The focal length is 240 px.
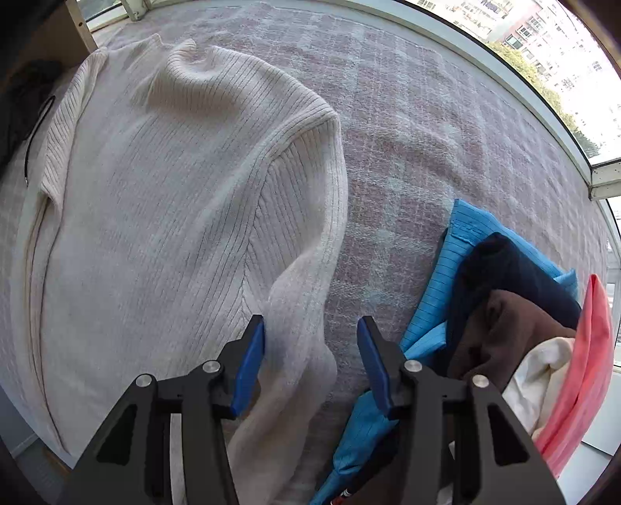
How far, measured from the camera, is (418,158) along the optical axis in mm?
163

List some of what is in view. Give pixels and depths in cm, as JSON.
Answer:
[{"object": "cream ribbed knit sweater", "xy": [163, 202], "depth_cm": 12.8}, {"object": "pink-and-white checked woven mat", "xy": [427, 117], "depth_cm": 16.8}]

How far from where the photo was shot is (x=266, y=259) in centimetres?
13.0

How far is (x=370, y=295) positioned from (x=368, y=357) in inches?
2.75

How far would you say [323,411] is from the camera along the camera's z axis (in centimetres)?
15.3

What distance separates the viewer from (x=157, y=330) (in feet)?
0.409

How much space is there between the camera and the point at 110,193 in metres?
0.120

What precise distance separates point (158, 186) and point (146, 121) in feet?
0.205

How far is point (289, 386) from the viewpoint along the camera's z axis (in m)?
0.108

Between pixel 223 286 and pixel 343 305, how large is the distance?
0.077m

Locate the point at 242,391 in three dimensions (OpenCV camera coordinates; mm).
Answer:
(-23, 45, 69)

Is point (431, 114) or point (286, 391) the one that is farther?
point (431, 114)

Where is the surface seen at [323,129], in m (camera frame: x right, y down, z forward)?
(0.008, -0.076, 0.127)

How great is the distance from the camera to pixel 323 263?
114 mm

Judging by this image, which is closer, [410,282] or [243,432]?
[243,432]

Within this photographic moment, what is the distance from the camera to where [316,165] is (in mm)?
129
